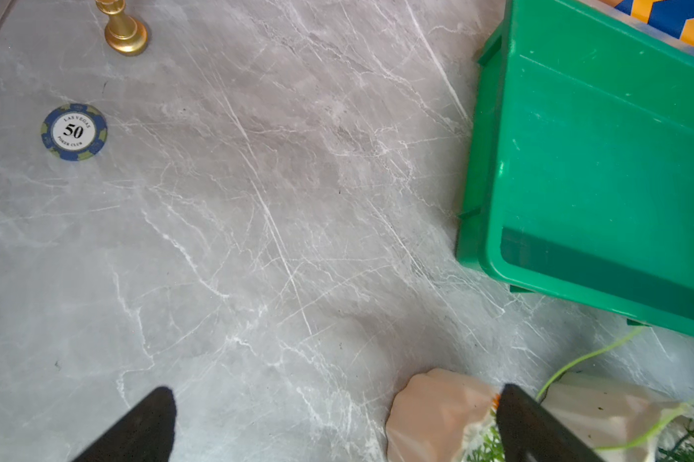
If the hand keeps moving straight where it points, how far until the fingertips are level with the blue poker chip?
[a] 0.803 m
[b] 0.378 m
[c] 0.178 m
[c] 0.178 m
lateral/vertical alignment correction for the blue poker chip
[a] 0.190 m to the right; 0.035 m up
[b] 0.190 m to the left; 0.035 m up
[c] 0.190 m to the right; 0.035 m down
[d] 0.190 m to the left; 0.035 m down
[b] 0.190 m to the left; 0.035 m up
